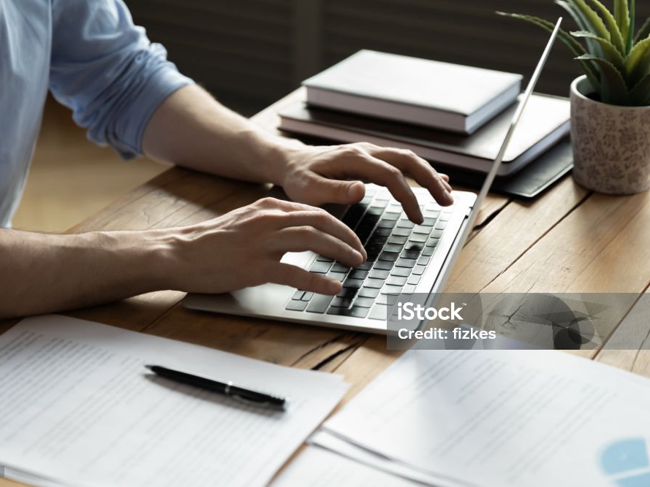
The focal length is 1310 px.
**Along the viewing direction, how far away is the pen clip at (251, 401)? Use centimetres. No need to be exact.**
approx. 106 cm

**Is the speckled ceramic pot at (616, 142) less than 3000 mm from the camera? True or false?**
true

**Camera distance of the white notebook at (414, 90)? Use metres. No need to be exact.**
approx. 1.52 m

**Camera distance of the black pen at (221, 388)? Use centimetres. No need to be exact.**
approx. 107 cm

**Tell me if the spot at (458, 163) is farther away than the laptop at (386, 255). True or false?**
true

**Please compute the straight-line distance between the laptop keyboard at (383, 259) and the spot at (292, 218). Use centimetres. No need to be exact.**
approx. 10 cm

